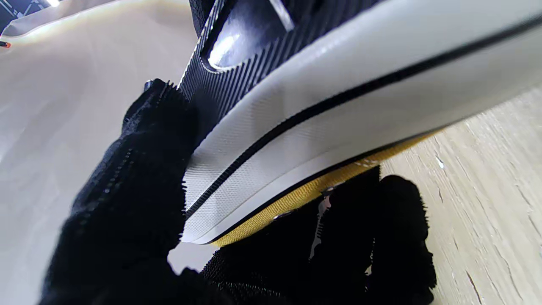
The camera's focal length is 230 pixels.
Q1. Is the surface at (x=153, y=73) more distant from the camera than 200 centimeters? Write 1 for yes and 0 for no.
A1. 0

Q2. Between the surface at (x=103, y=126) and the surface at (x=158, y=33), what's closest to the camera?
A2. the surface at (x=103, y=126)

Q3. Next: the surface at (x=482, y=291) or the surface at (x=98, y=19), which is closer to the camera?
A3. the surface at (x=482, y=291)

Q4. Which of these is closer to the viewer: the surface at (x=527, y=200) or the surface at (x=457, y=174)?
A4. the surface at (x=527, y=200)

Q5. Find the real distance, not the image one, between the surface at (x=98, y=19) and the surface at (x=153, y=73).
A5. 29.7 centimeters

